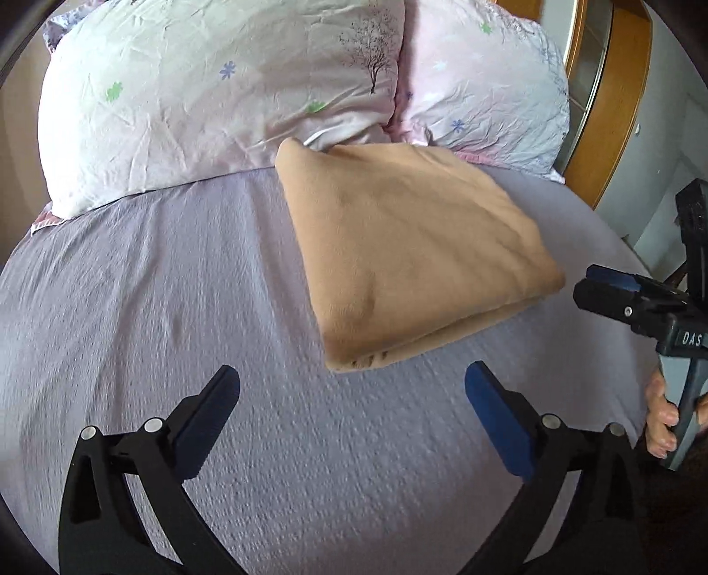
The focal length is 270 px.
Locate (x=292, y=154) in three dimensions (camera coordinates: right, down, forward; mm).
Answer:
(-56, -125, 231)

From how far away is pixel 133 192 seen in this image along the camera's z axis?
0.233 m

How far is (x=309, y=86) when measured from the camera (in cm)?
25.0

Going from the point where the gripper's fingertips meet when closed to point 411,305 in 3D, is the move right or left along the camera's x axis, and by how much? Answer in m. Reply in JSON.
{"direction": "right", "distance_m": 0.033}

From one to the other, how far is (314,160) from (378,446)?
8.68 inches

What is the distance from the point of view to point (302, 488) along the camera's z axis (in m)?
0.105

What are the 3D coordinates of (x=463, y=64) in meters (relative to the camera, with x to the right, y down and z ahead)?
(0.169, -0.340, 0.285)

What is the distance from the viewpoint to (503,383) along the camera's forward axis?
155 mm

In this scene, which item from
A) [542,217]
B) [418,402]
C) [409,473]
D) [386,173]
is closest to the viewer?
[409,473]

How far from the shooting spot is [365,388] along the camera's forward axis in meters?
0.146

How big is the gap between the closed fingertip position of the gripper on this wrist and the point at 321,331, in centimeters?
2.5

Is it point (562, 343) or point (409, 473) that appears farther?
point (562, 343)

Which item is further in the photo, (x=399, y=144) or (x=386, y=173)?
(x=399, y=144)

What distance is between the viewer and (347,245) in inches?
6.37

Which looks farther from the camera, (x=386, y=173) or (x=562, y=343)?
(x=386, y=173)

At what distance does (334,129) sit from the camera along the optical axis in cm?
29.9

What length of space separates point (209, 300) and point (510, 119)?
51.7 cm

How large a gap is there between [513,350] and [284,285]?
0.572ft

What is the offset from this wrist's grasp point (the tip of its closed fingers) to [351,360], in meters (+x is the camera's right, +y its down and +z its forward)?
(0.000, 0.004, 0.011)

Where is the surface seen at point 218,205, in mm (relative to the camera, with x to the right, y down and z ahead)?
(-138, -85, 247)

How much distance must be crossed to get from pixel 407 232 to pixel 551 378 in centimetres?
15.7

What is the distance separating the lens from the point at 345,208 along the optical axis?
17.6 centimetres

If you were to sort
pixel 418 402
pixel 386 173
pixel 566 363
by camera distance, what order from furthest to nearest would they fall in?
pixel 386 173 → pixel 566 363 → pixel 418 402

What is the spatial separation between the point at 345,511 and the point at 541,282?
20.4 cm

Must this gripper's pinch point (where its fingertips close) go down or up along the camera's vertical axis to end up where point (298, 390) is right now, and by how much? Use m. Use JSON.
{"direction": "down", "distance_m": 0.021}

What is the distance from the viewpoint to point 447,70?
0.295m

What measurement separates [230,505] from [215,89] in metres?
0.339
